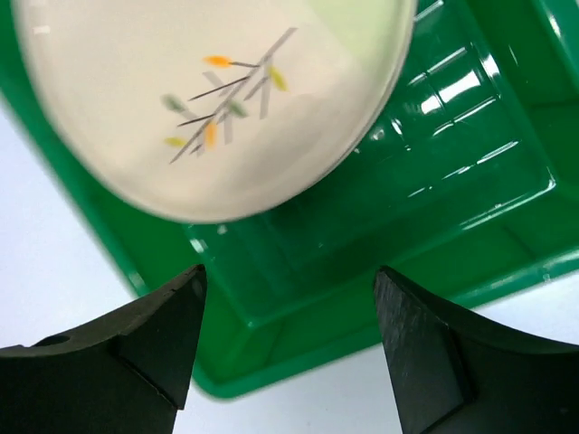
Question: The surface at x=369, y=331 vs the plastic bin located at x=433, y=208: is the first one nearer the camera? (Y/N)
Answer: Y.

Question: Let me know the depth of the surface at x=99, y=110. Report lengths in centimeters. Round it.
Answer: Roughly 18 centimetres.

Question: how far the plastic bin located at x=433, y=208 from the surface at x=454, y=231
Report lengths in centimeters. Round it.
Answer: About 2 centimetres apart.

